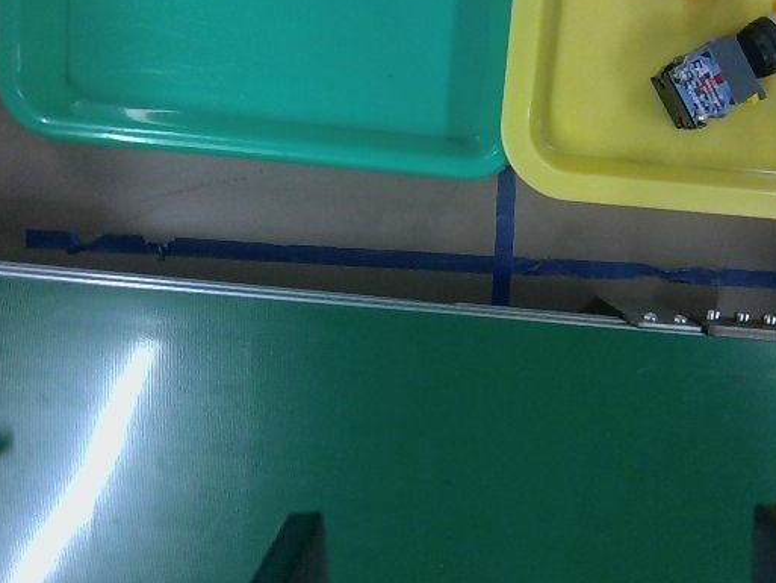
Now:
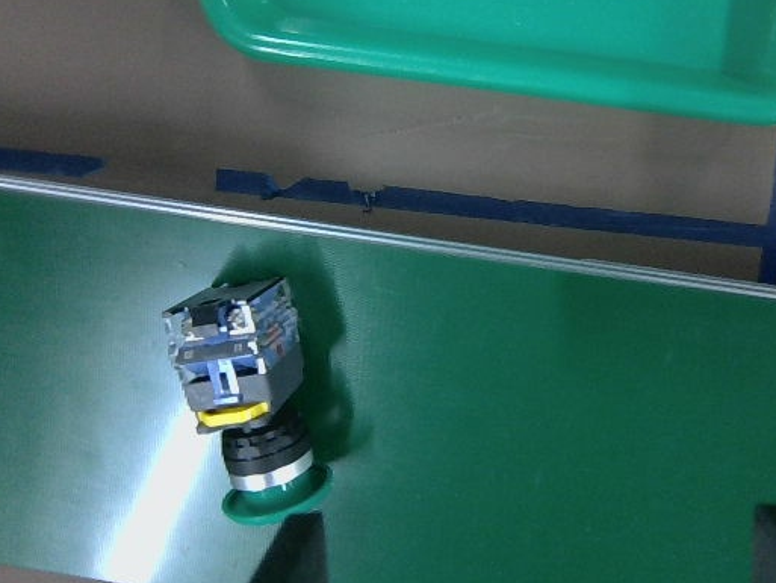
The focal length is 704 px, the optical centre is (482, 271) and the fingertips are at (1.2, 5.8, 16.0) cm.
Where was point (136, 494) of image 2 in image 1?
out of view
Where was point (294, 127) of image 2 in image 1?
[91, 193]
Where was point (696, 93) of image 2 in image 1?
[417, 157]
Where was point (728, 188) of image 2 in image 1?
[461, 228]
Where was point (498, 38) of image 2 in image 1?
[263, 115]
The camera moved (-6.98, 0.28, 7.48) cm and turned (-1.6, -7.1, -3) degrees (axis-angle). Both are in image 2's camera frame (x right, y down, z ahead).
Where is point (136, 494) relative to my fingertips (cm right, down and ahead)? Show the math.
Same point in image 1: out of view, so can't triangulate
Depth ≈ 26.8 cm
Right of the camera = (x - centre x) * depth / focal length = (136 - 482) * 26.8 / 704 = -13.2 cm
Down from the camera = (y - centre y) * depth / focal length = (494 - 271) * 26.8 / 704 = 8.5 cm
From the fingertips = (right, down, depth) - fingertips = (-13.2, 8.5, 26.8) - (1.2, 5.8, 16.0) = (-14.4, 2.7, 10.8) cm
If I closed now, would that point be between the fingertips? no
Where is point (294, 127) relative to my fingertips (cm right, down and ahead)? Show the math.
Same point in image 1: (91, 193)
Lens distortion: small
Without the rotation = (91, 193) rotated by (1.6, 7.1, 3) degrees = (202, 161)
Shift in x = 202 - 294 = -92 px
Pixels from centre = 202 - 482 = -280 px
Depth = (focal length * move right - pixels from centre * move ahead) / shift = (704 * (-6.98) - (-280) * 7.48) / (-92) = (-4913.92 - (-2094.4)) / (-92) = -2819.52 / (-92) = 30.6 cm
Right of the camera = (x - centre x) * depth / focal length = (294 - 482) * 30.6 / 704 = -8.2 cm
Down from the camera = (y - centre y) * depth / focal length = (127 - 271) * 30.6 / 704 = -6.3 cm
From the fingertips = (right, down, depth) - fingertips = (-8.2, -6.3, 30.6) - (1.2, 5.8, 16.0) = (-9.4, -12.1, 14.6) cm
If I closed now, would that point be between the fingertips? no
